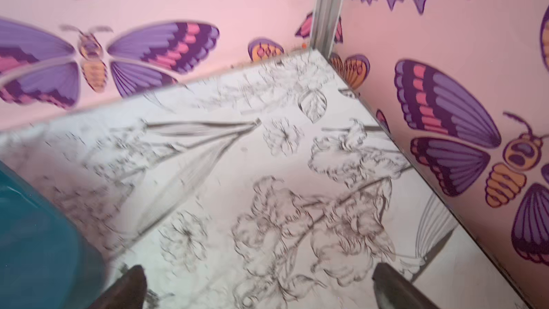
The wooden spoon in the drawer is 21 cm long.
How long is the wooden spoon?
The wooden spoon is 21 cm long.
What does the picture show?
A white surface with line-drawn flowers sits between pink panels printed with purple butterflies, with part of a teal object at the left.
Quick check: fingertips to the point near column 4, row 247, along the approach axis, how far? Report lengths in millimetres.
The approach depth from the fingertips to the point near column 4, row 247 is about 122 millimetres.
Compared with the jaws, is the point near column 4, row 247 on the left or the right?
To reach the point near column 4, row 247, the hand has to go left.
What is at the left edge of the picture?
A smooth teal object, partly visible
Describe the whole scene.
A white surface covered in grey floral line drawings meets pink panels decorated with purple and orange butterflies. A smooth teal object is partly visible at the left edge. Dark, blurry tips, likely the gripper's, show at the bottom.
